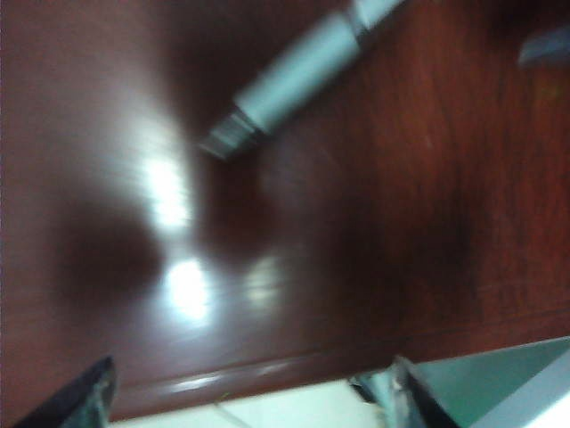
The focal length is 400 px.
The silver pen at pixel (333, 45): how far in front of the fingers, along the direction the hand points?
=> 2.9 inches.
The silver pen at pixel (333, 45), left or right of the fingertips, and how much?
=> Right 0.8 inches.
Please report the up or down distance, in the wrist camera image, between the gripper's pointing line and the silver pen at pixel (333, 45).
=> Up 2.5 inches.
